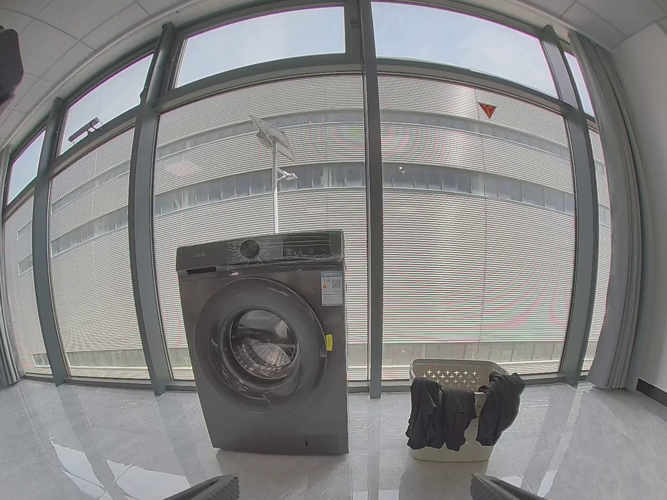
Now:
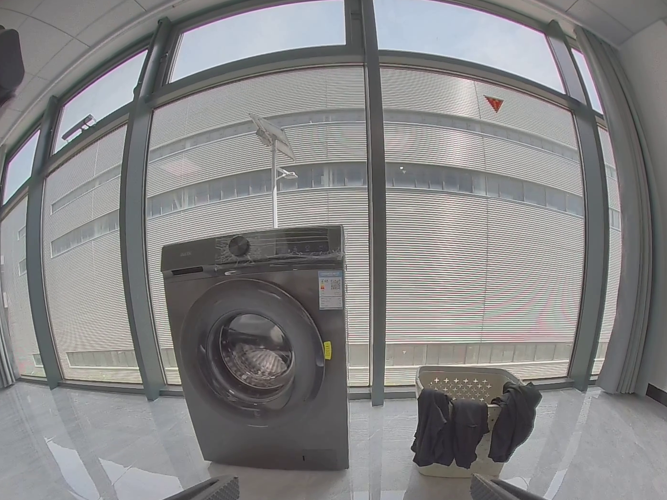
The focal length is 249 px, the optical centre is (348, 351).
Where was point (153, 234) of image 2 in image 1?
[156, 234]
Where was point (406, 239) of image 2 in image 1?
[405, 239]
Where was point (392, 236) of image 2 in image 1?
[391, 236]
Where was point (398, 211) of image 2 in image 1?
[396, 211]
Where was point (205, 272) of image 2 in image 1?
[218, 271]
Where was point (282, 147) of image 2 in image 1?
[282, 148]
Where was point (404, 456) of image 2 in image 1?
[400, 443]
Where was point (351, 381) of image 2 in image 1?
[350, 375]
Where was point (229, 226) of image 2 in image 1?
[230, 226]
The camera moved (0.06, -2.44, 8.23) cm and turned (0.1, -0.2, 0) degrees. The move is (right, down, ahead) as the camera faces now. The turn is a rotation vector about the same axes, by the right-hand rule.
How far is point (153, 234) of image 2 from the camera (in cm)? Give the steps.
Same point in image 1: (156, 234)
Lens distortion: too large to triangulate
Depth ≈ 123.1 cm
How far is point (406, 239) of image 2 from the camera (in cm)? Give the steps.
Same point in image 1: (405, 239)
Lens distortion: too large to triangulate
Depth ≈ 124.4 cm
